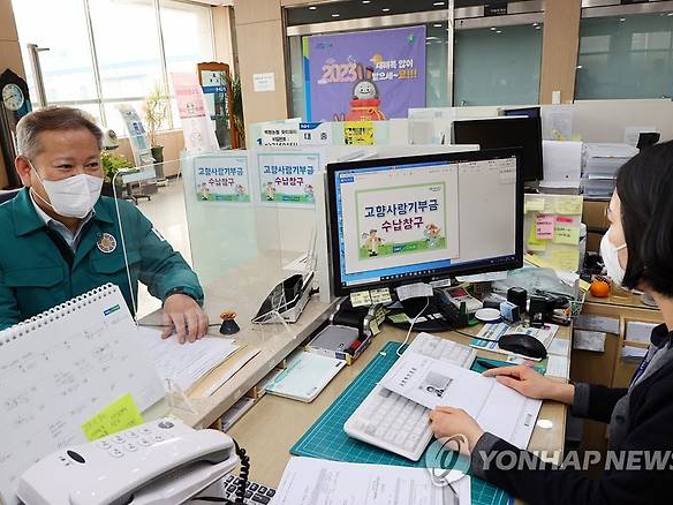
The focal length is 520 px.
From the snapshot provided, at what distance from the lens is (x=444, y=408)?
44.5 inches

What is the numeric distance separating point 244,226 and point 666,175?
1603 mm

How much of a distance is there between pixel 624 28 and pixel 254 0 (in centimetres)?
395

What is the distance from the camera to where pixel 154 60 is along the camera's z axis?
9.23 meters

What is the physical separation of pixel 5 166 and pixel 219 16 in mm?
6059

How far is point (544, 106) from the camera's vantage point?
3187mm

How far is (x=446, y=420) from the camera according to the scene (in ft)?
3.59

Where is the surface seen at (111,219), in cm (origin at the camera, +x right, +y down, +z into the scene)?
(-80, -12, 184)

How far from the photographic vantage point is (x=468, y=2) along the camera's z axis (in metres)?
5.35

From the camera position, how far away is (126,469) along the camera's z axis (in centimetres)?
68

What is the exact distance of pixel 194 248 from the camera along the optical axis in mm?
2213

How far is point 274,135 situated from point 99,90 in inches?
239

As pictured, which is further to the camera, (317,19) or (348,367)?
(317,19)

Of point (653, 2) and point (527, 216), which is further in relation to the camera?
point (653, 2)

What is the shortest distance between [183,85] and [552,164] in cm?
387

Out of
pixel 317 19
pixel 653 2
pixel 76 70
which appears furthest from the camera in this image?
pixel 76 70

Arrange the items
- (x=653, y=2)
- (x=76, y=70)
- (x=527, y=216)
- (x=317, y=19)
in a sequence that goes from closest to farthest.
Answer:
(x=527, y=216), (x=653, y=2), (x=317, y=19), (x=76, y=70)

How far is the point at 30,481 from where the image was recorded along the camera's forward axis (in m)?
0.69

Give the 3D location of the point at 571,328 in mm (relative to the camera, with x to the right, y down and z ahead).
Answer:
(716, 231, 1616)

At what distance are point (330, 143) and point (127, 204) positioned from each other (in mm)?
1892

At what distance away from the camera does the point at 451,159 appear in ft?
5.27

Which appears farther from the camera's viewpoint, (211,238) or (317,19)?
(317,19)

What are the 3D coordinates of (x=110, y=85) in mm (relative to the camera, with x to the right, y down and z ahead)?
(-3660, -2691, 8343)
